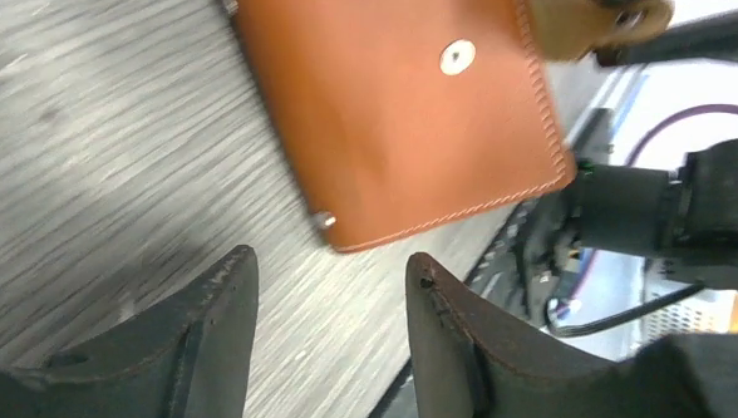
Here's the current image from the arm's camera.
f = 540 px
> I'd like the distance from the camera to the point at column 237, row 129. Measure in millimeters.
149mm
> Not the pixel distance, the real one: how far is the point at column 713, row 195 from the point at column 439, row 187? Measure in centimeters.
24.4cm
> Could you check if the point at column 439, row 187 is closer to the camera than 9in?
yes
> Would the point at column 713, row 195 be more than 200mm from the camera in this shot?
yes
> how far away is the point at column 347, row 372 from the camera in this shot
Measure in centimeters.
21.3cm
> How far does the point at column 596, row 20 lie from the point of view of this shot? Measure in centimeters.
13.4cm
